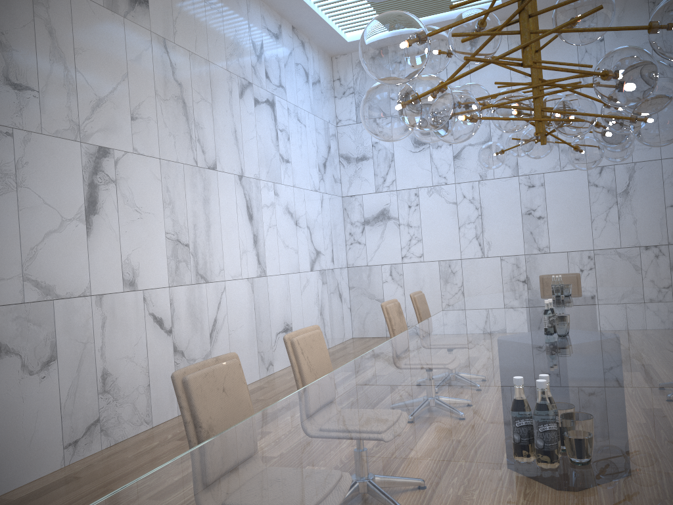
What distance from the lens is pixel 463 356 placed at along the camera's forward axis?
3042 mm

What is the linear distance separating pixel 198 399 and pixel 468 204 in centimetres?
780

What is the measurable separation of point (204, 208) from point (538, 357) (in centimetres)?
432

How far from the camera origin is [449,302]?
966 cm

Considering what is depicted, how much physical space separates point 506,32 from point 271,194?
5.52 metres

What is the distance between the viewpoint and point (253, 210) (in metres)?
7.31

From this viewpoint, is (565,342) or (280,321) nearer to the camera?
(565,342)

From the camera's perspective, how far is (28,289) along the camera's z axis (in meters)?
4.17

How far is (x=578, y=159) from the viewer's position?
4.75 metres

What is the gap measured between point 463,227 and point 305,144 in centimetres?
290

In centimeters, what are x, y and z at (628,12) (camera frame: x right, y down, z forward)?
(433, -355, 863)

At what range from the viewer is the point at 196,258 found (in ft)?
20.0

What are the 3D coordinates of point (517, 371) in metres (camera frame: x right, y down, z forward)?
(0.80, 0.53, 2.57)

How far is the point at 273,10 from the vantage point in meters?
8.28

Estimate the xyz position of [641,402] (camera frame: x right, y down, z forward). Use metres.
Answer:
(1.02, 0.50, 1.95)

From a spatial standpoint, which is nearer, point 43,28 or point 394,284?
point 43,28

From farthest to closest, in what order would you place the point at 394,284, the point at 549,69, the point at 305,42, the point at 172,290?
1. the point at 394,284
2. the point at 305,42
3. the point at 172,290
4. the point at 549,69

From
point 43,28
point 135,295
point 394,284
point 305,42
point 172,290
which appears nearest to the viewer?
point 43,28

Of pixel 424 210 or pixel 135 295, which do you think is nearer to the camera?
pixel 135 295

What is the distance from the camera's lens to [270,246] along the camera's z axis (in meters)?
7.66

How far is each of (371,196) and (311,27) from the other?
9.53 ft

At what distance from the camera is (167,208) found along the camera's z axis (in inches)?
225

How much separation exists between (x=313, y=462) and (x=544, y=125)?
361 centimetres
